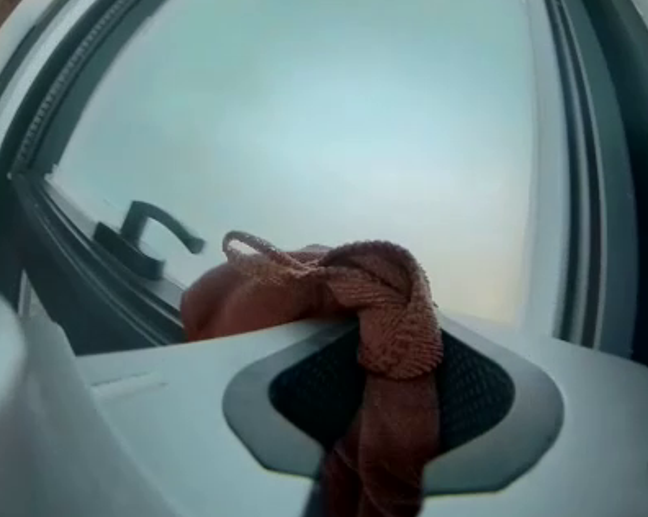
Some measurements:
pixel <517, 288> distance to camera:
174 mm
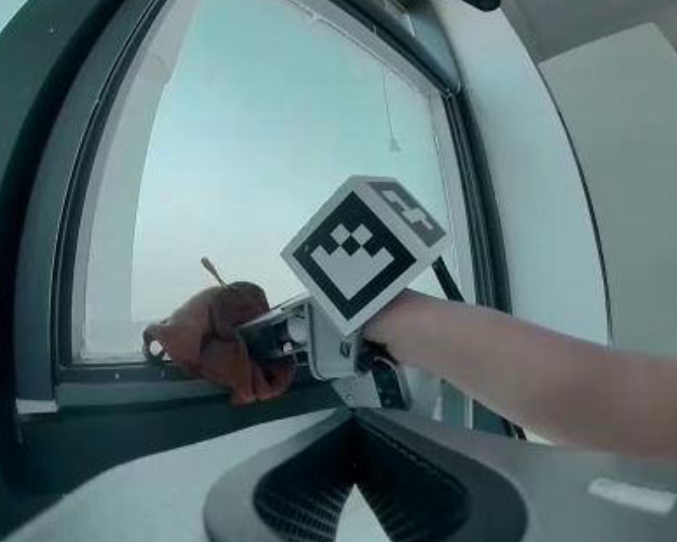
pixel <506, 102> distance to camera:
692 mm
